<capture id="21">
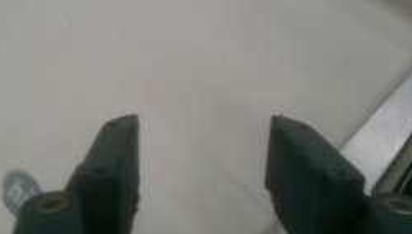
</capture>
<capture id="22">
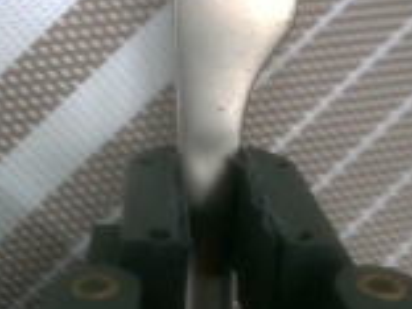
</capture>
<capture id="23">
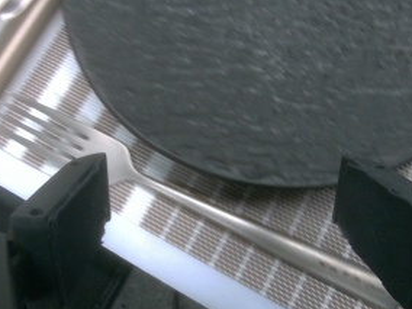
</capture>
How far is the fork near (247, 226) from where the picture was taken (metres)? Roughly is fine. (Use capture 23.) 0.14m
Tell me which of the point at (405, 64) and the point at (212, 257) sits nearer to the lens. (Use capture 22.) the point at (212, 257)
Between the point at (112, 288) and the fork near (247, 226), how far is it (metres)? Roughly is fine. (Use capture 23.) 0.19m
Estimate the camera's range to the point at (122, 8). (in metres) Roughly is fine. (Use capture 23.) 0.15m
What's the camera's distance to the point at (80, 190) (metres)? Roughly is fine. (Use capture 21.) 0.07m
